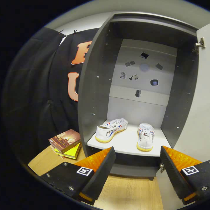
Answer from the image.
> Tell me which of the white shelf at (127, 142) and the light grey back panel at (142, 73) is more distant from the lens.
The light grey back panel is farther.
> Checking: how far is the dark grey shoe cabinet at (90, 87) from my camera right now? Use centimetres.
About 33.7 centimetres.
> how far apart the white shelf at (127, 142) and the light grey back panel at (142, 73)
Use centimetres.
Around 43.0 centimetres, point to point.
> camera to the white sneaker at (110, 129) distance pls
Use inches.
It's roughly 14.5 inches from the lens.
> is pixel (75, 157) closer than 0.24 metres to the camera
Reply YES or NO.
NO
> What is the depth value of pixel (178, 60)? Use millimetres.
Roughly 349 millimetres from the viewpoint.
